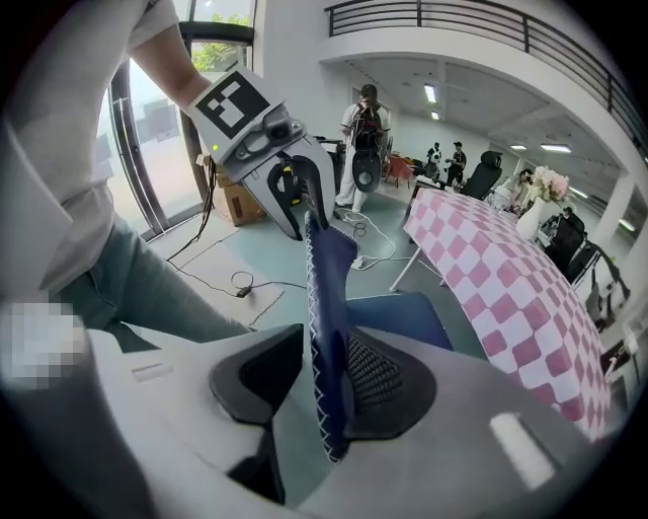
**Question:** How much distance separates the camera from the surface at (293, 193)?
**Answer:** Estimated at 79 in.

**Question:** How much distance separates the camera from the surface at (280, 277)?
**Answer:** Estimated at 45 in.

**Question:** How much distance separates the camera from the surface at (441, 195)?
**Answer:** Estimated at 23 in.

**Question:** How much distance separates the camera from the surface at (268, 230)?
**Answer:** Estimated at 63 in.

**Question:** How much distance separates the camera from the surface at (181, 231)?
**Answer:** Estimated at 60 in.

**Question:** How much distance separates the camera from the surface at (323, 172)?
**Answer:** Estimated at 7 in.

